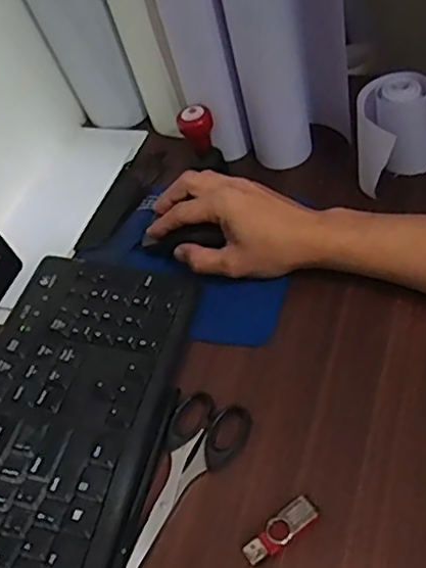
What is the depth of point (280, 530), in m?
0.386
